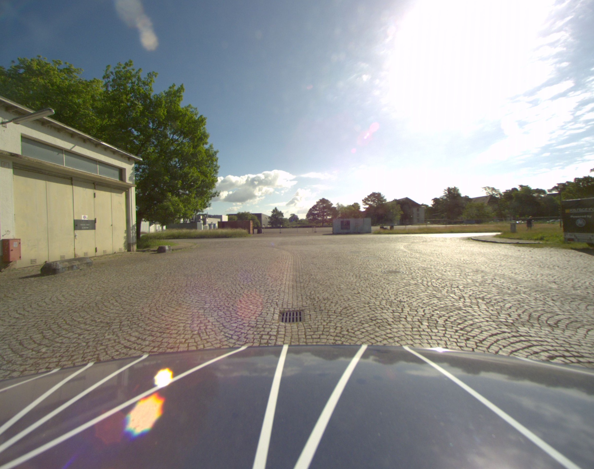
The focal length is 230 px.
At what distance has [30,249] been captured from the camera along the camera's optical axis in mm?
8141

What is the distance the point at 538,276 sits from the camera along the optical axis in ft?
23.9

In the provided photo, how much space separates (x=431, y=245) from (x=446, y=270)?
28.7ft

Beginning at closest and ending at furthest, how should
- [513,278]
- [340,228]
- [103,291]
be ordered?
1. [103,291]
2. [513,278]
3. [340,228]

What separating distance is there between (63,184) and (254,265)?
8780 mm

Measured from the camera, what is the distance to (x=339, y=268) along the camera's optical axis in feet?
29.0

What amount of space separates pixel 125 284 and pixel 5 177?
19.3 ft

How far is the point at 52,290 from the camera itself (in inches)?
227

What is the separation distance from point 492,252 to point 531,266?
12.9 feet

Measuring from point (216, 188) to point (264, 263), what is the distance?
1463 cm

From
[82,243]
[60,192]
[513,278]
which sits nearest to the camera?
[513,278]

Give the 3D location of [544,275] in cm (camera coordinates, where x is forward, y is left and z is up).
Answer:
(737, -735, -123)

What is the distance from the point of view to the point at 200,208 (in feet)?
71.9

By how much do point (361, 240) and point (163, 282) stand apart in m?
18.9

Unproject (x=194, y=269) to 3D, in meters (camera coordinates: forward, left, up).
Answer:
(8.68, 3.89, -1.33)

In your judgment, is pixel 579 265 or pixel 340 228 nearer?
pixel 579 265

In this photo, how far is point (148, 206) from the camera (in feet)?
50.9

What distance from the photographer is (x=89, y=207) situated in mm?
10595

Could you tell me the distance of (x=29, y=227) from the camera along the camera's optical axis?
8.12 meters

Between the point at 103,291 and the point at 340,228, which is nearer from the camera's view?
the point at 103,291

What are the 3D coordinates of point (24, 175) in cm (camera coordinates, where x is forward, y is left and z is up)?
(792, 989, 213)

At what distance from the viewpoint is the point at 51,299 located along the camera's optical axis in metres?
5.04

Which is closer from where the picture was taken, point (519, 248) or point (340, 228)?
point (519, 248)
